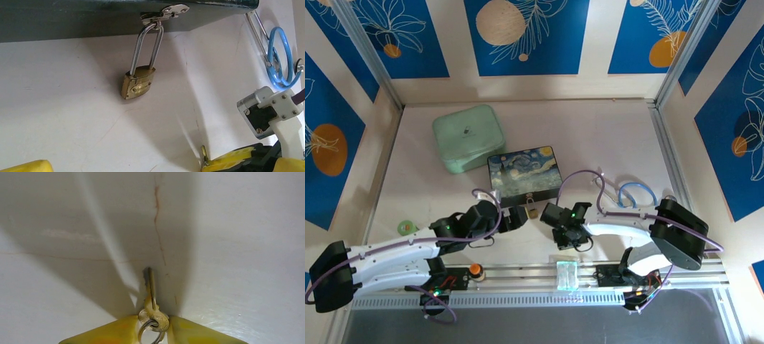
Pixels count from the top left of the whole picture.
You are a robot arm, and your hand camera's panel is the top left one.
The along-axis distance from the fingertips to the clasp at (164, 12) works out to 3.1 in.
